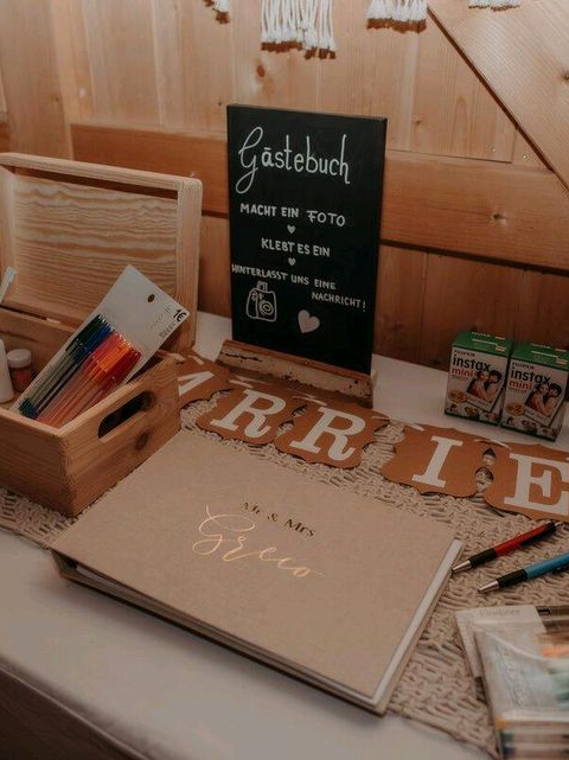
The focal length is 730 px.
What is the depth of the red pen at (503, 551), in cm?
79.1
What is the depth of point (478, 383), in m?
1.002
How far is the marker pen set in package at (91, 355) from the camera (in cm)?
93.5
